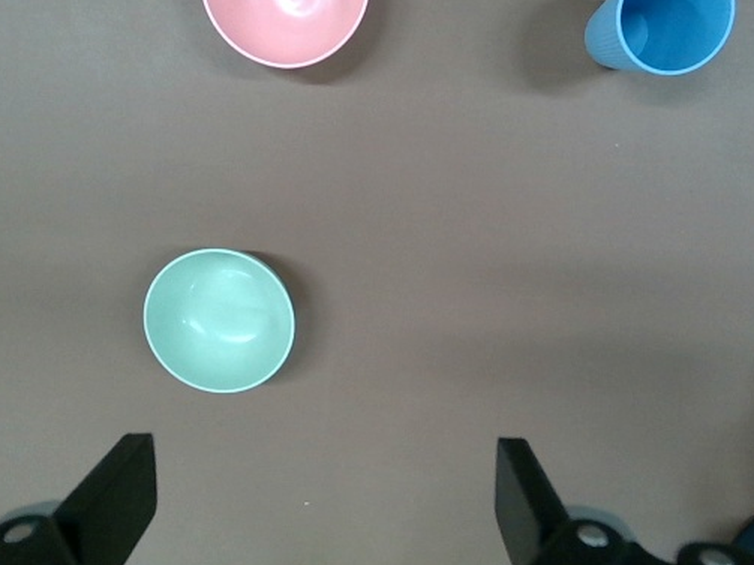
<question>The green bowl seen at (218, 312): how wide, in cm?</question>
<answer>I'd say 13.3 cm.</answer>
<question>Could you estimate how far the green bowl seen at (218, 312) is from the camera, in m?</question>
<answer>About 0.561 m from the camera.</answer>
